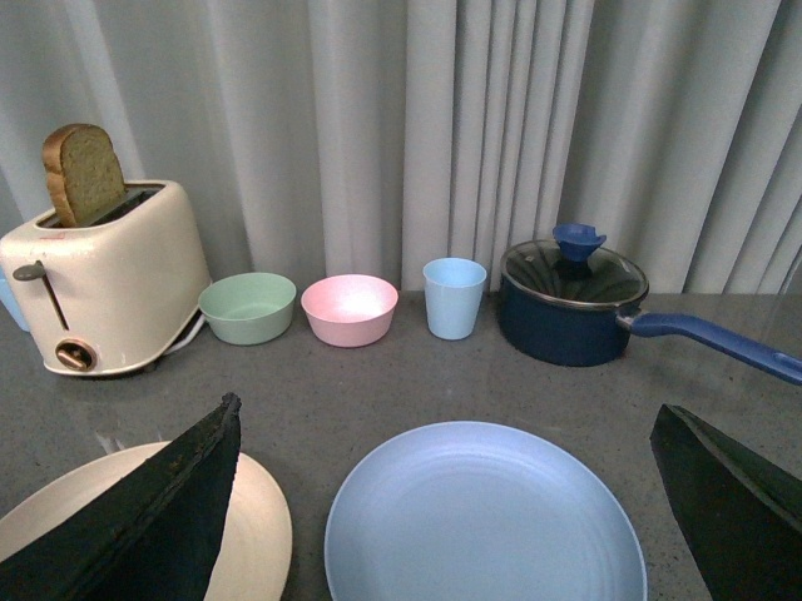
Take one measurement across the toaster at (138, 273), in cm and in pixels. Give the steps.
Physical size: about 20.9 cm
Edge pixels: (24, 315), (202, 250)
Size in pixels = sqrt((202 - 24)^2 + (315 - 250)^2) = 189 px
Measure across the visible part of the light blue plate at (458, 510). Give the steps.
Physical size: about 22.1 cm
Edge pixels: (331, 511), (623, 511)
Size in pixels = 623 - 331 = 292 px
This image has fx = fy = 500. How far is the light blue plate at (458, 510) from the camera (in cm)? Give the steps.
Distance = focal length * physical size / size in pixels = 500 * 22.1 / 292 = 37.8 cm
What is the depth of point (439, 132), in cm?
58.3
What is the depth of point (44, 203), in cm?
63.9
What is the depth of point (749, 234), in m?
0.681
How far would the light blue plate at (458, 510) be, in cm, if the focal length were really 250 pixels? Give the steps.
Distance = focal length * physical size / size in pixels = 250 * 22.1 / 292 = 18.9 cm
